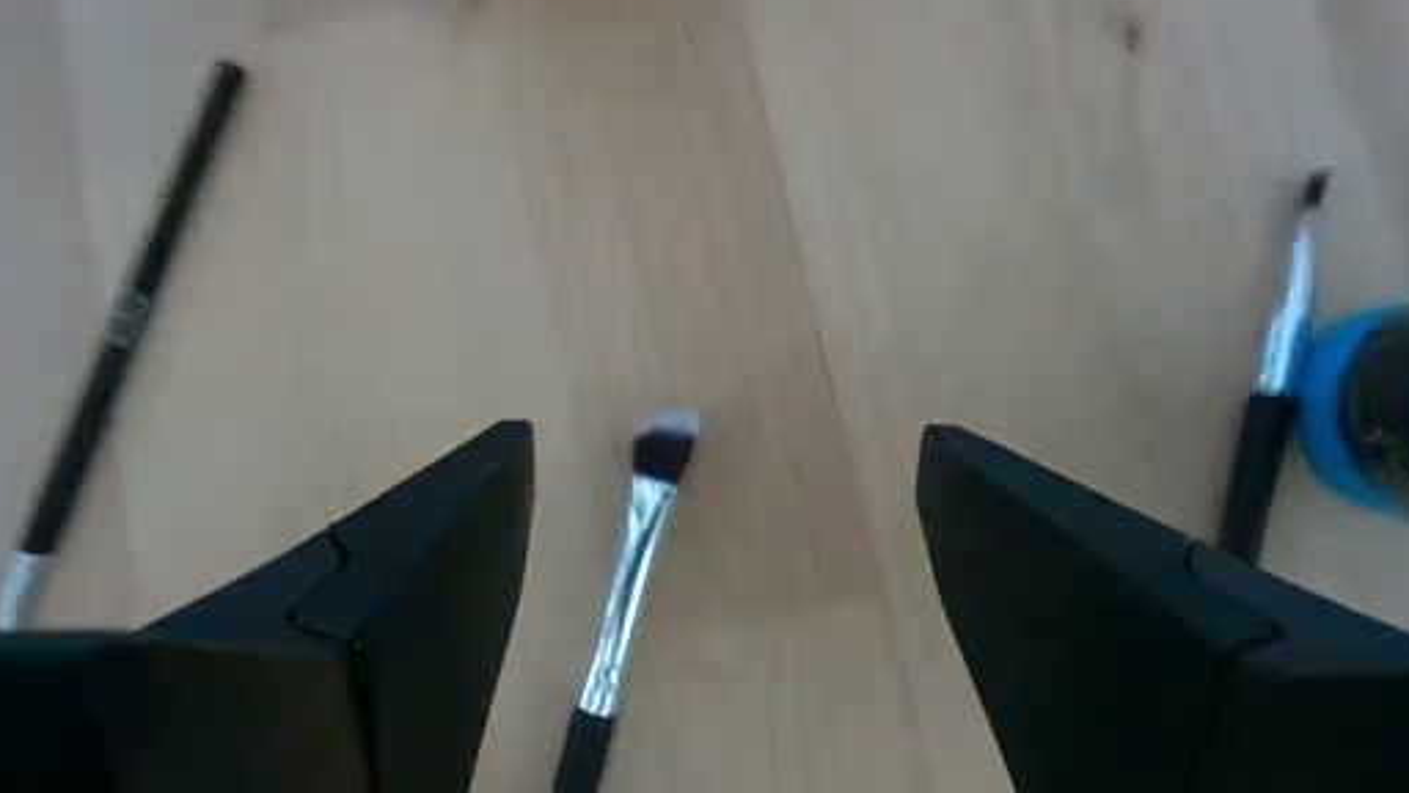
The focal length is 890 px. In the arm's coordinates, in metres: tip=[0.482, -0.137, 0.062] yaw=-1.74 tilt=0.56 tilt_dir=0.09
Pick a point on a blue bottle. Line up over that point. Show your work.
Blue bottle: at (1404, 395)
Where the gripper would land: (744, 467)
Offset right in the picture ≈ 0.091 m
Offset up in the picture ≈ 0.008 m
Picture right, in the arm's axes = (cos(yaw), sin(yaw)) = (cos(-1.74), sin(-1.74)) = (-0.168, -0.986)
Picture up, in the arm's axes = (-sin(yaw), cos(yaw)) = (0.986, -0.168)
Move = offset right · picture right + offset up · picture up = 0.091 · (-0.168, -0.986) + 0.008 · (0.986, -0.168) = (-0.007, -0.091) m
New position = tip + move = (0.482, -0.137) + (-0.007, -0.091) = (0.475, -0.228) m
Distance to move = √((-0.007)² + (-0.091)²) = 0.091 m
Already lined up (within 0.02 m)? 0.091 ≥ 0.02, so no
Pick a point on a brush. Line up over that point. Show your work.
Brush: at (628, 574)
Where the gripper would land: (744, 467)
Offset right in the picture ≈ -0.021 m
Offset up in the picture ≈ -0.018 m
Picture right, in the arm's axes = (cos(yaw), sin(yaw)) = (cos(-1.74), sin(-1.74)) = (-0.168, -0.986)
Picture up, in the arm's axes = (-sin(yaw), cos(yaw)) = (0.986, -0.168)
Move = offset right · picture right + offset up · picture up = -0.021 · (-0.168, -0.986) + (-0.018) · (0.986, -0.168) = (-0.014, 0.024) m
New position = tip + move = (0.482, -0.137) + (-0.014, 0.024) = (0.468, -0.113) m
Distance to move = √((-0.014)² + 0.024²) = 0.028 m
Already lined up (within 0.02 m)? 0.028 ≥ 0.02, so no
